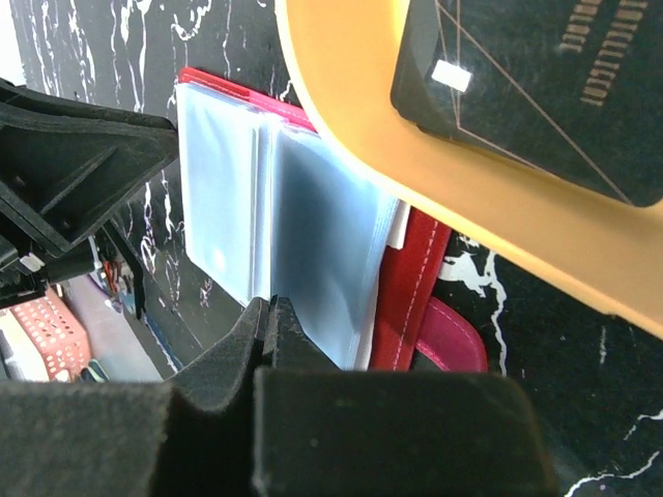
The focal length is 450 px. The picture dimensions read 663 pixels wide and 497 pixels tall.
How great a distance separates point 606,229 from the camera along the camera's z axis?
3.07 inches

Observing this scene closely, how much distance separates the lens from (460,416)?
0.03 metres

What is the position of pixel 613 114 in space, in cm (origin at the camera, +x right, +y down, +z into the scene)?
(4.4, -2.1, 7.3)

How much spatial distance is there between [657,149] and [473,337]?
7.6cm

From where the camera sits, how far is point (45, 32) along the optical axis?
0.40 meters

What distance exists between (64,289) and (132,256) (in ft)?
1.70

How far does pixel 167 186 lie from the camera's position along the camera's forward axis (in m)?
0.28

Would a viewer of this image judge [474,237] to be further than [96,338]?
No

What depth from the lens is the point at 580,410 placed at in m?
0.12

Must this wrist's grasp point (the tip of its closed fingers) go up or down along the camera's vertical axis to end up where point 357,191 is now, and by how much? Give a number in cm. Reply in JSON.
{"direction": "up", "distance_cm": 3.8}

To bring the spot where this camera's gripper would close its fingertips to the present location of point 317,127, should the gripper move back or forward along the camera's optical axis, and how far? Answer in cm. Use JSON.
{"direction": "back", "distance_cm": 5.2}

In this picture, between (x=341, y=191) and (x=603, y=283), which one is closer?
(x=603, y=283)

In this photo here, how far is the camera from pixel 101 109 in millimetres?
218

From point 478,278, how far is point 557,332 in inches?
0.94

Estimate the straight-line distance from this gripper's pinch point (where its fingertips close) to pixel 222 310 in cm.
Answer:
13.2

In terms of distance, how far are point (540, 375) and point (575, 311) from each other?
0.073 feet

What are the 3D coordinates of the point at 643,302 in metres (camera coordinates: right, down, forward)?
(0.041, 0.007, 0.062)

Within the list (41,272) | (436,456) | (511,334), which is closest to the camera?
(436,456)

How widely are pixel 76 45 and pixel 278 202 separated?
0.28m

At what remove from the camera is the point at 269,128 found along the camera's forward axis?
0.556ft

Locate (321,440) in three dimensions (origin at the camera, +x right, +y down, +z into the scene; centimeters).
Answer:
(-0.1, 1.3, 3.0)

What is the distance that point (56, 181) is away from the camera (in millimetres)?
204

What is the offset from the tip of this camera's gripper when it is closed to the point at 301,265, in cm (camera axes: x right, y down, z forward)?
(0.9, -1.2, 3.0)

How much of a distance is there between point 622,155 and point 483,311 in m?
0.07

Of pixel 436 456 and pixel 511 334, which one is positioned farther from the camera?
pixel 511 334

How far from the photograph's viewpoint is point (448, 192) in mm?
83

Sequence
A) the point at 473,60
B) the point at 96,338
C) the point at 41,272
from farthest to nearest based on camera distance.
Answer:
1. the point at 96,338
2. the point at 41,272
3. the point at 473,60
